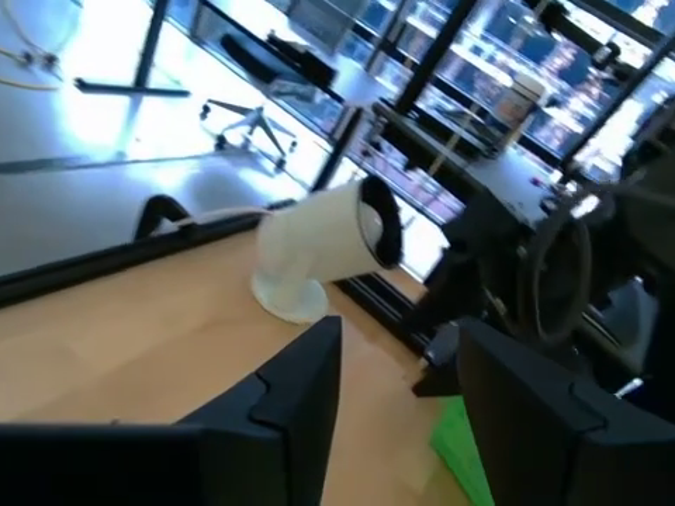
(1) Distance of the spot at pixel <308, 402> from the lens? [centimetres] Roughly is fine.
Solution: 7 cm
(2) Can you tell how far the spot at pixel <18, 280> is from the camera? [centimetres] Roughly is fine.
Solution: 41 cm
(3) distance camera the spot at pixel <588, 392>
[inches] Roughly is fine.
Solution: 3 in
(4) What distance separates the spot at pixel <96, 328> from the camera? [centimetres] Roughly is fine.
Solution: 43 cm
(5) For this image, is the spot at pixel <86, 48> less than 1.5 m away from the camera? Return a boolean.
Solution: false
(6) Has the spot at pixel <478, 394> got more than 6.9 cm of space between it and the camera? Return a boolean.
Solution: true
